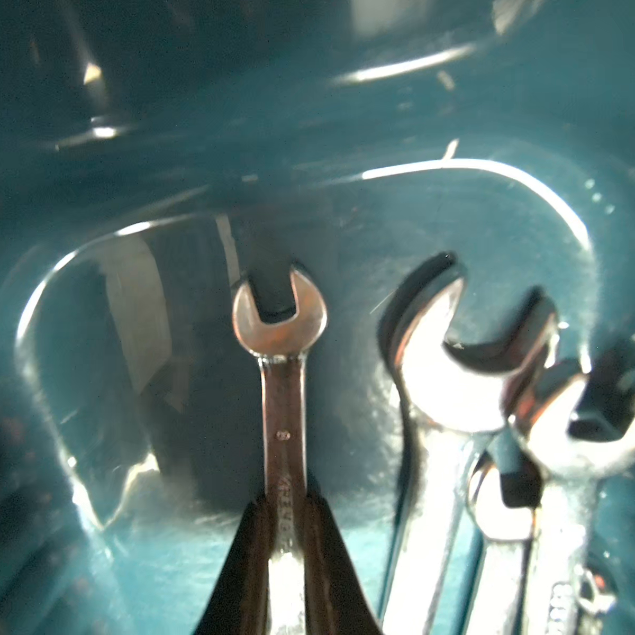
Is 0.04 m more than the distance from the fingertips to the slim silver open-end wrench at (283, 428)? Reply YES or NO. YES.
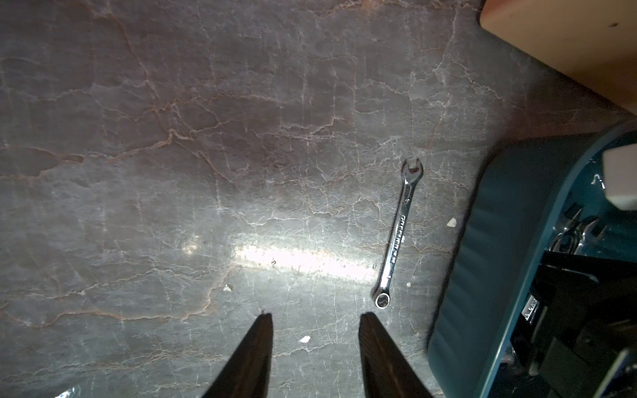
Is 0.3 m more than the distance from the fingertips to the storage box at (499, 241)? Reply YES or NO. YES.
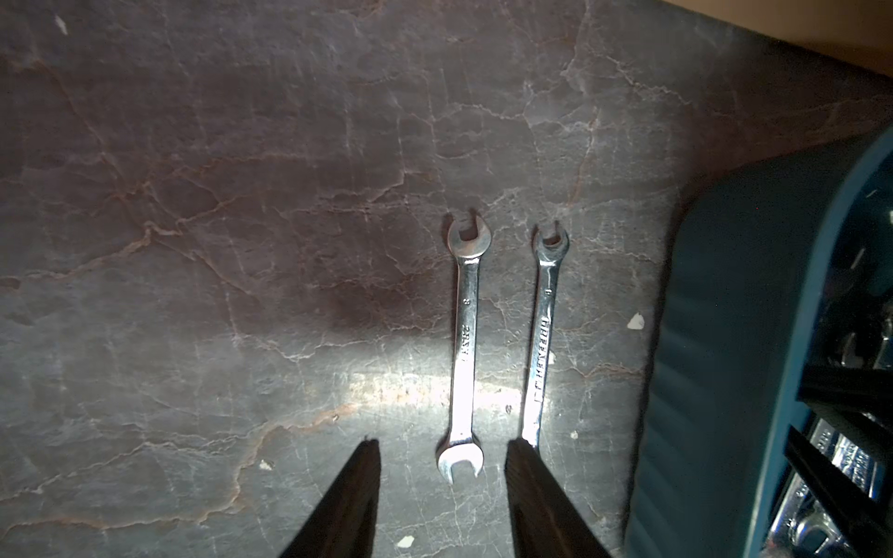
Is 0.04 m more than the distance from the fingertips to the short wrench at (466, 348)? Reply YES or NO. NO.
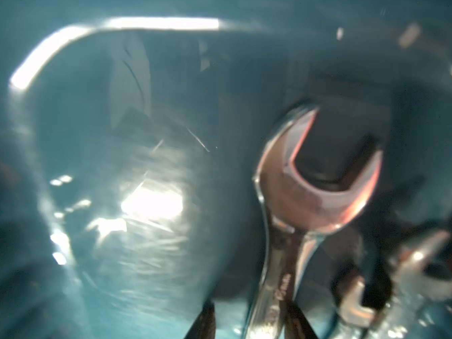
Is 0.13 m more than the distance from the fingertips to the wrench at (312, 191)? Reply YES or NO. YES.
